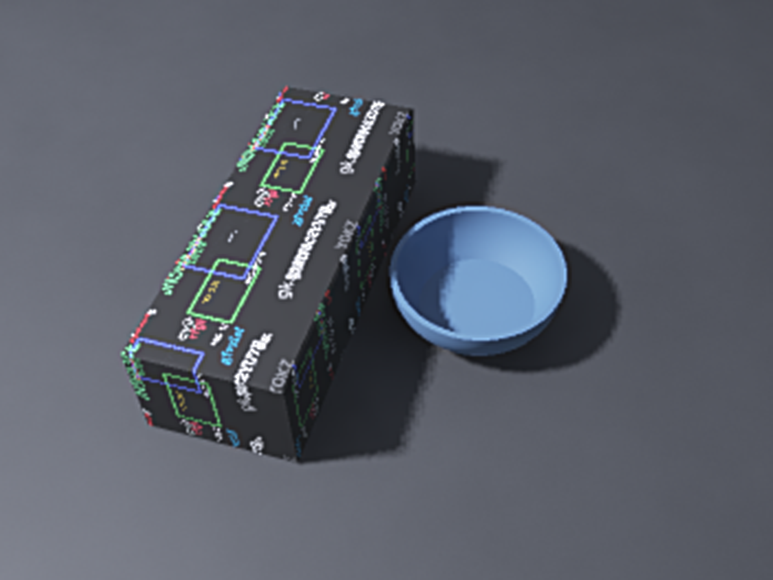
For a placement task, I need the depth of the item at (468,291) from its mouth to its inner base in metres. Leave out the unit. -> 0.016
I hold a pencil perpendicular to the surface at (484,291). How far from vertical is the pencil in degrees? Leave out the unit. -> 0
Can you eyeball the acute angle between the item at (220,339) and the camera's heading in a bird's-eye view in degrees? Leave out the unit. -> 21
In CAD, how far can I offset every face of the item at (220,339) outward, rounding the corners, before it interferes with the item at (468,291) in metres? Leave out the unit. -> 0.008
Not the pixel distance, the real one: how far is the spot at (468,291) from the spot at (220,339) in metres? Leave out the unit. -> 0.084
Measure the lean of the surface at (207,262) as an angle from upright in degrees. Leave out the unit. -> 90
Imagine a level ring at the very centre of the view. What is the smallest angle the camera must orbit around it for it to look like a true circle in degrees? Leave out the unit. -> 40
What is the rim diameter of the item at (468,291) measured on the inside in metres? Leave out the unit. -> 0.049
